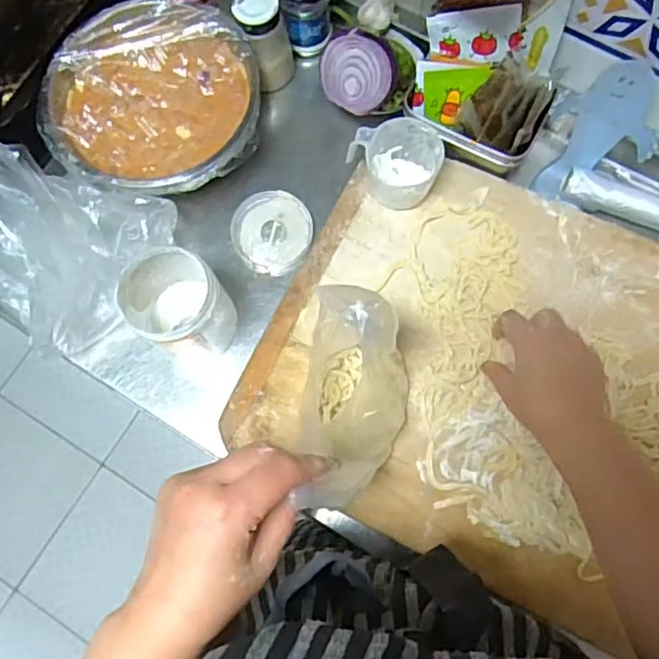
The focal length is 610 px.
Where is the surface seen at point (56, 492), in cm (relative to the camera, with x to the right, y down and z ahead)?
(-60.5, 36.1, 134.5)

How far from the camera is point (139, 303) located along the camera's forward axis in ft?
1.868

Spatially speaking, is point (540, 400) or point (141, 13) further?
point (141, 13)

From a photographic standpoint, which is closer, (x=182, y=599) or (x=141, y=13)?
(x=182, y=599)

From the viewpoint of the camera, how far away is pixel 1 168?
52.1 centimetres

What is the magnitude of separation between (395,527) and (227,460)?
0.836 ft

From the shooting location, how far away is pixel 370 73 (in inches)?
23.47

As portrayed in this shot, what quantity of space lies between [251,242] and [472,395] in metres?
0.276

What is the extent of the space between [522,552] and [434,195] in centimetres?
34.7

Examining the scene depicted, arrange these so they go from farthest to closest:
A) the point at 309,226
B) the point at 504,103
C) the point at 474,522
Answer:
the point at 309,226
the point at 504,103
the point at 474,522

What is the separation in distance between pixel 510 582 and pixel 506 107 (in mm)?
440

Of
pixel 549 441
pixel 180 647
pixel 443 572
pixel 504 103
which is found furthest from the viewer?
pixel 504 103

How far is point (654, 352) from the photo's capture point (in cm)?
57.1

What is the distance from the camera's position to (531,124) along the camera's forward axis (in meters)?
0.564

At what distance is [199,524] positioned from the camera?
0.313m

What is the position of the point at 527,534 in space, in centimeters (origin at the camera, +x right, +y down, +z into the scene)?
(17.4, 17.9, 53.1)

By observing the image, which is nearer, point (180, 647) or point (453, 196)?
point (180, 647)

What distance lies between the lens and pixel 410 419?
0.563 metres

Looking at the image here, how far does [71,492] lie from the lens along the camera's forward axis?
134.0 centimetres

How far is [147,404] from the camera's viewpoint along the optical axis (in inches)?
23.97

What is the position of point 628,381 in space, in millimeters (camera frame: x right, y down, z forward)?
(274, 48, 557)

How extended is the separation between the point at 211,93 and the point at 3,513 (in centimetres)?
115.4

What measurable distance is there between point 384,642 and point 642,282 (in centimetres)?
46.5
